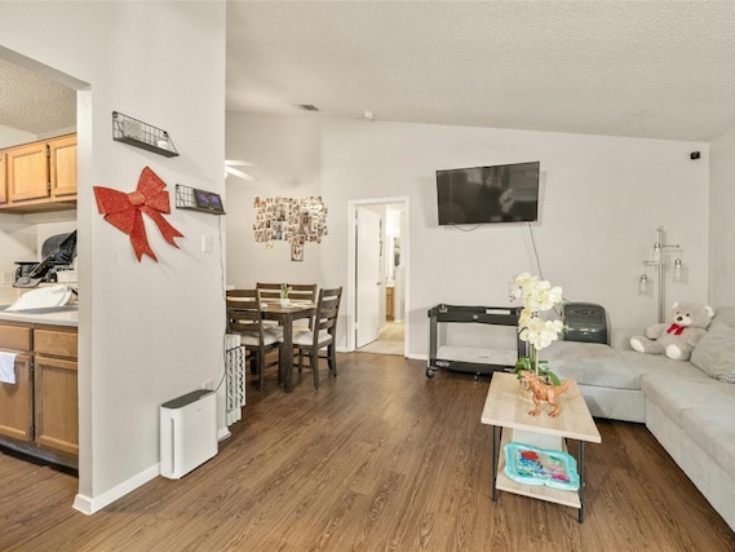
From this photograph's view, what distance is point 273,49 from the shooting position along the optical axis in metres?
3.13

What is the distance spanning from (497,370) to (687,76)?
107 inches

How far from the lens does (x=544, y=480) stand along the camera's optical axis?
1.74 meters

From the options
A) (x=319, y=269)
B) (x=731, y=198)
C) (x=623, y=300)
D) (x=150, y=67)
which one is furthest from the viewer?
(x=319, y=269)

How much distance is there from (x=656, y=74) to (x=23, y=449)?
15.2ft

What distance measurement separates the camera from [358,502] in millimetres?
1853

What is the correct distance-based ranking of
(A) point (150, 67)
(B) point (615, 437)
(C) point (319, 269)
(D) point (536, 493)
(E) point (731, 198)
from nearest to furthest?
(D) point (536, 493) < (A) point (150, 67) < (B) point (615, 437) < (E) point (731, 198) < (C) point (319, 269)

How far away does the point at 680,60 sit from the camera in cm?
222

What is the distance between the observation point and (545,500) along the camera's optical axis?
183 centimetres

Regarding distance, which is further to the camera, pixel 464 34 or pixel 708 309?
pixel 708 309

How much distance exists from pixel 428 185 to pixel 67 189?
3428 millimetres

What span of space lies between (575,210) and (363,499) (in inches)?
141

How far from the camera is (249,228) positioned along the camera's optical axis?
547cm

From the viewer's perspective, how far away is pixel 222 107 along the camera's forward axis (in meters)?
2.56

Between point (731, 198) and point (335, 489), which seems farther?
point (731, 198)

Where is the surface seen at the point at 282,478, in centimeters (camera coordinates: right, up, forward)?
(-46, -111, 205)

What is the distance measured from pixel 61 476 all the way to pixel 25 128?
2738mm

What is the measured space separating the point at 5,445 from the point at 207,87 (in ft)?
8.48

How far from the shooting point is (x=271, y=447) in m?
2.40

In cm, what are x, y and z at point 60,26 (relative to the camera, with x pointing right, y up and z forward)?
(-132, 107, 164)

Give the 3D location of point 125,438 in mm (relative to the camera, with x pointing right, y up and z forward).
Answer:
(-1234, -834, 1943)

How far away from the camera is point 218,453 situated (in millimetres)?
2338

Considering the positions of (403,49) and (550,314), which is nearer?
(403,49)
